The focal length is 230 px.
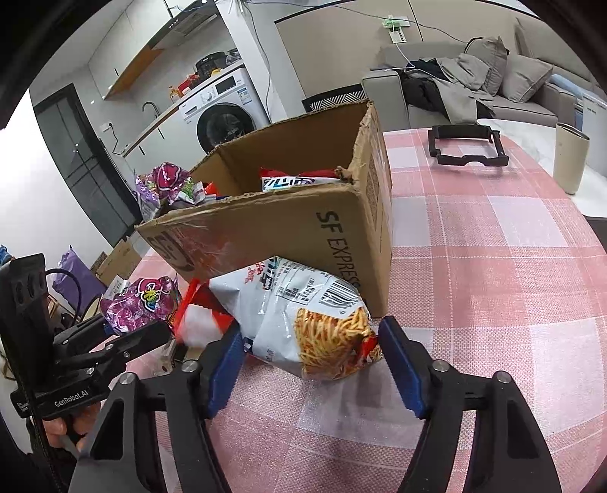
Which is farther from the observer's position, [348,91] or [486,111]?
[348,91]

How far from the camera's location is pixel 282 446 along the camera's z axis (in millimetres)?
116

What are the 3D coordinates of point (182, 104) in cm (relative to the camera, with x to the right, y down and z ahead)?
(-114.2, -138.1, 143.5)

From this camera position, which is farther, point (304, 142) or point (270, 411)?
point (304, 142)

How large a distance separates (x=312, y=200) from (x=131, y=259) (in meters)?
1.837

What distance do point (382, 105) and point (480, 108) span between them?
23.11 inches

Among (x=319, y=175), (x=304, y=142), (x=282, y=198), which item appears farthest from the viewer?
(x=304, y=142)

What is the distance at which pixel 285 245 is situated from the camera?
0.122 metres

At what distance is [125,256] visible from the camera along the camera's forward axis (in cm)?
128.8

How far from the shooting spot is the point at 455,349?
0.125 m

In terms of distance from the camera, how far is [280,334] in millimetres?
93

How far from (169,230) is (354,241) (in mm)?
138

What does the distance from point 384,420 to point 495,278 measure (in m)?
0.135

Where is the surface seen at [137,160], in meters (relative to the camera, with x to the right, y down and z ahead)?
(-2.207, -1.283, 2.080)

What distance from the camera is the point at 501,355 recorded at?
0.107 m

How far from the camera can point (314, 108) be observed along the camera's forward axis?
1.918 metres

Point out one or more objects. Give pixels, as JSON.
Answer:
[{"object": "noodle snack bag", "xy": [304, 315]}]

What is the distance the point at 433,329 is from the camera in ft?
0.463
